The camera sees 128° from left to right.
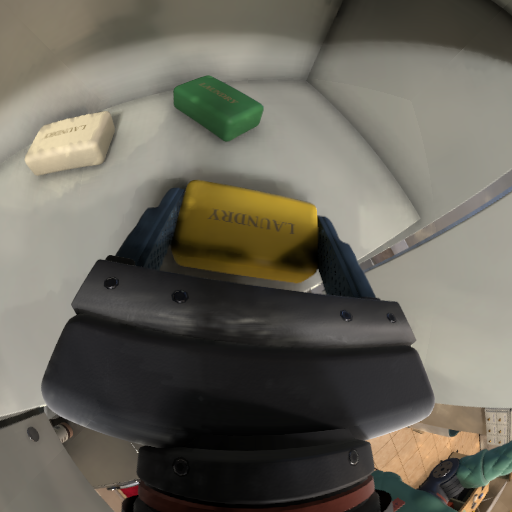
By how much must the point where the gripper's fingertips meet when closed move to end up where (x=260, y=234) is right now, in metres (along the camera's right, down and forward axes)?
(0.006, 0.016, -0.020)

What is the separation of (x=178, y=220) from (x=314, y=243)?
0.08 m

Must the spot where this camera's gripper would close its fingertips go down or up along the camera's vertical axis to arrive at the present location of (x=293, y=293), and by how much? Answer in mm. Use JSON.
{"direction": "down", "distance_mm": 40}

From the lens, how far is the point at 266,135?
21.6 cm

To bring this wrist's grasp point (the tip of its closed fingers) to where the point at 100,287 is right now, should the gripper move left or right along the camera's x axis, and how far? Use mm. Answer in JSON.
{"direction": "left", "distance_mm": 39}

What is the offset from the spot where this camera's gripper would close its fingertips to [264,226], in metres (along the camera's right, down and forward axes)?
(0.009, 0.011, -0.017)

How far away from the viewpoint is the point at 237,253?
0.406ft

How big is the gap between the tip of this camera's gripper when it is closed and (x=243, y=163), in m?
0.07

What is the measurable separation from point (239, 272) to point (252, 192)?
50 mm

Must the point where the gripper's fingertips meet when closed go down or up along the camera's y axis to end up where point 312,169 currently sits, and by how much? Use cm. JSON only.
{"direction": "up", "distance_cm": 5.8}

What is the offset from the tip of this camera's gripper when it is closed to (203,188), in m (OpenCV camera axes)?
(-0.028, -0.013, -0.017)

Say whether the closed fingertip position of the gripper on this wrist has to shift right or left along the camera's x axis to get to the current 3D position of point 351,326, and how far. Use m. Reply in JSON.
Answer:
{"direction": "right", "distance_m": 0.033}

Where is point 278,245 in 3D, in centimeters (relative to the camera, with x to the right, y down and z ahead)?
(1.3, -0.6, 13.0)

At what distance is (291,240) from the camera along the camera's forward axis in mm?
133

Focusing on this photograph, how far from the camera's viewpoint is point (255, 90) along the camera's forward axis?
247 mm

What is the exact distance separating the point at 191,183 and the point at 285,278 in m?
0.08

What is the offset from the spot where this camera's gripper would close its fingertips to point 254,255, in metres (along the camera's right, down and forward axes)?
(0.003, 0.028, -0.025)

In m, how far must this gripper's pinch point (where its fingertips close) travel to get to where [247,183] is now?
0.05

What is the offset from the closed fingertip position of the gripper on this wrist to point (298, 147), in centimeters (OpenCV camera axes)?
(4.8, -8.6, 7.0)

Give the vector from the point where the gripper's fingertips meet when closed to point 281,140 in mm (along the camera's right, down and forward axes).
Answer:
(31, -93, 68)
